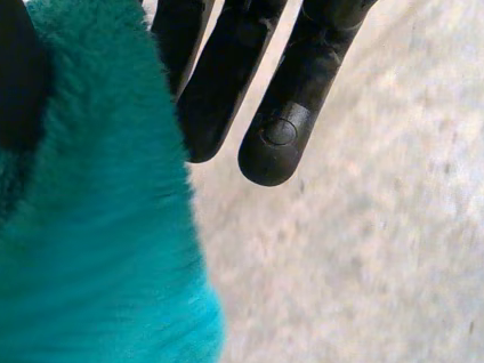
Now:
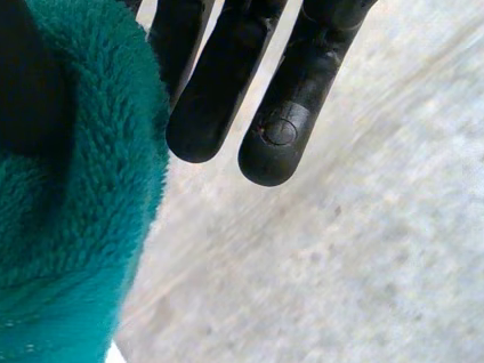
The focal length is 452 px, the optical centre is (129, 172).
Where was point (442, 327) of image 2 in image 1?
[407, 296]
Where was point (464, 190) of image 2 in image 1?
[423, 159]
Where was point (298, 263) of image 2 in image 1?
[265, 242]
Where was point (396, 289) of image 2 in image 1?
[362, 262]
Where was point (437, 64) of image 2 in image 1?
[394, 33]
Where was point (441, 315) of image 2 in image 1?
[405, 285]
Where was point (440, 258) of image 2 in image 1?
[403, 228]
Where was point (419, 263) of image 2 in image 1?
[383, 234]
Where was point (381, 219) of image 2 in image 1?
[345, 193]
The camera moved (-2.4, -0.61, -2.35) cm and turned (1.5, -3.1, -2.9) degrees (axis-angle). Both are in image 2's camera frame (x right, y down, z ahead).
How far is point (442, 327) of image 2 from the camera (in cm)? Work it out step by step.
In image 1: (407, 296)
Lens distortion: small
Corrected for the turn = (407, 296) rotated by (-1.5, 3.1, 2.9) degrees = (437, 329)
Parallax in x = 437 - 442 = -5 px, too small to triangulate
Estimated depth ≈ 58.2 cm
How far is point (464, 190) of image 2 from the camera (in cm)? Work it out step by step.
In image 1: (423, 159)
Lens distortion: small
Corrected for the turn = (423, 159) rotated by (-1.5, 3.1, 2.9) degrees = (459, 187)
Parallax in x = 459 - 464 = -5 px, too small to triangulate
Estimated depth ≈ 60.9 cm
